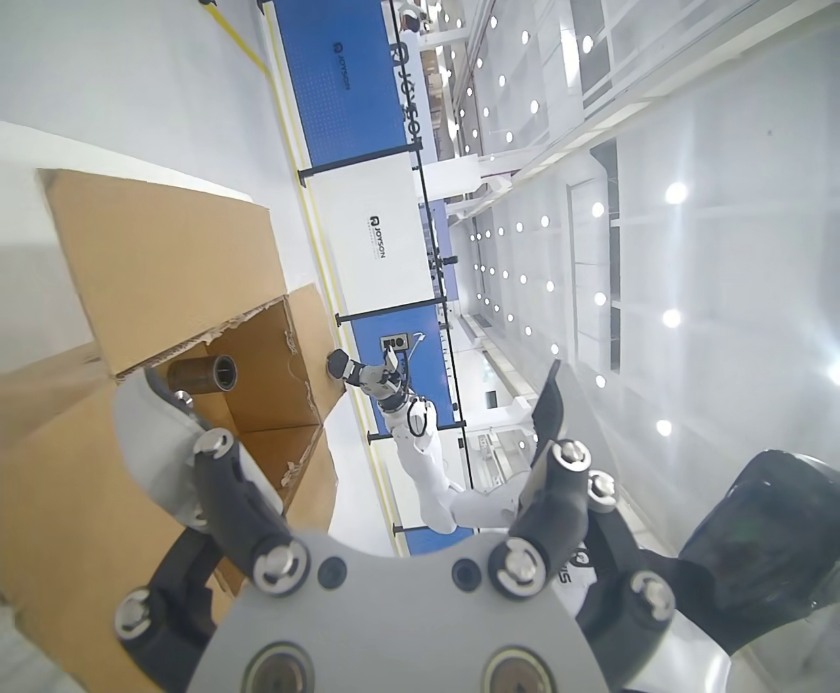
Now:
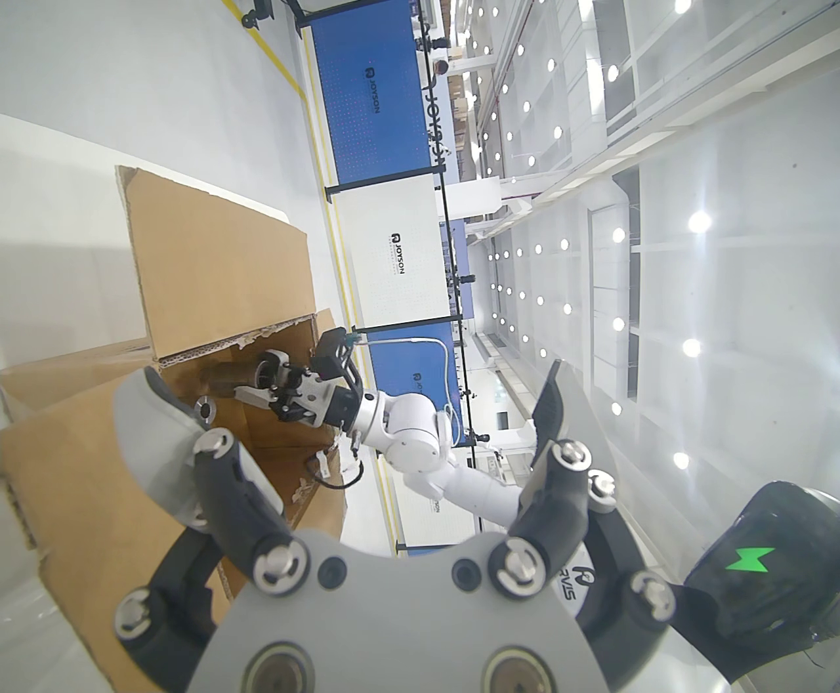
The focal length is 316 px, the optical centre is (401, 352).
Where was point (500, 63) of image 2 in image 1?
[473, 36]
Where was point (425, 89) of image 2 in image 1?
[397, 65]
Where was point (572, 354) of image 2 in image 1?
[556, 331]
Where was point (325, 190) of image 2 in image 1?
[298, 174]
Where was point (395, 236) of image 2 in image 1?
[374, 219]
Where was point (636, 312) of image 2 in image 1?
[617, 286]
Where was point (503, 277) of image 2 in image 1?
[486, 257]
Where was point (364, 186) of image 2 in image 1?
[339, 167]
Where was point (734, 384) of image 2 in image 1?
[713, 352]
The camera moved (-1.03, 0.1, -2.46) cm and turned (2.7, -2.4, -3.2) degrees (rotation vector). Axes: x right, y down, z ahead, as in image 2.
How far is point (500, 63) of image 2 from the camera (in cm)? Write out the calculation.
Match in image 1: (473, 36)
Lens distortion: too large to triangulate
Depth ≈ 580.8 cm
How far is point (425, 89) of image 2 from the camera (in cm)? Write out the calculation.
Match in image 1: (397, 65)
Lens distortion: too large to triangulate
Depth ≈ 271.3 cm
